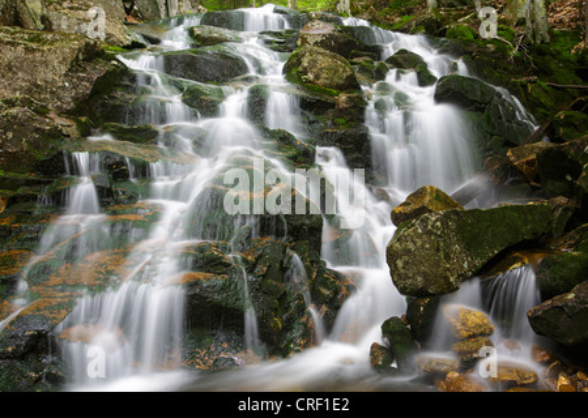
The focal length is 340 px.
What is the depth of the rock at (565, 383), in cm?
311.9
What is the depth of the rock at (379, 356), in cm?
403.9
